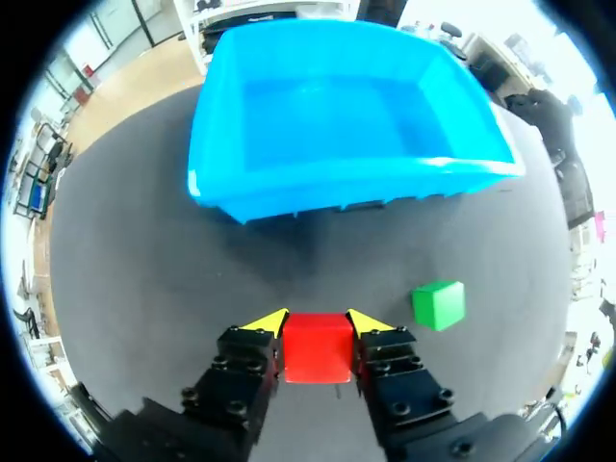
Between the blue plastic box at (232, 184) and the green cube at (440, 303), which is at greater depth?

The green cube.

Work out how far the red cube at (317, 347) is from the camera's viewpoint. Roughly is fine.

82 mm.

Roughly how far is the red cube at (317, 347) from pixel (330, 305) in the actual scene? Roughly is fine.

54 mm.

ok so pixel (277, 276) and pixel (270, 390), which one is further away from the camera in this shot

Pixel (277, 276).

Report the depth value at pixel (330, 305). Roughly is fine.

135 mm.

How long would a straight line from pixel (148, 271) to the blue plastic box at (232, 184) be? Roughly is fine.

132 mm.

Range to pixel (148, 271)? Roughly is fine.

125 mm.

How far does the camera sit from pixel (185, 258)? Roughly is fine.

132 mm.

